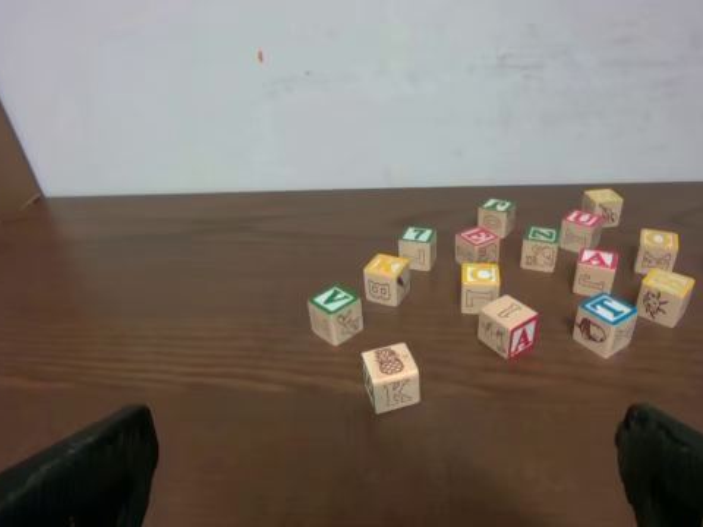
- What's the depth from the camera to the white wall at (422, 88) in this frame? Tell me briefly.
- Around 0.553 meters.
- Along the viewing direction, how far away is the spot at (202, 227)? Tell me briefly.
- Estimated at 0.567 meters.
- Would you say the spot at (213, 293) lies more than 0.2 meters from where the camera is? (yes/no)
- yes
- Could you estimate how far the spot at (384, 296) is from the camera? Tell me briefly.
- 0.399 meters or so.
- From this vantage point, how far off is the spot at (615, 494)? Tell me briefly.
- Estimated at 0.243 meters.
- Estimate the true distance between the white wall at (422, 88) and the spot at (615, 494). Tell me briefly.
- Looks like 0.455 meters.
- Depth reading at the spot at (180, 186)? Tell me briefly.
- 0.666 meters, roughly.
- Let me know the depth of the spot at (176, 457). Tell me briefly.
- Looks like 0.294 meters.
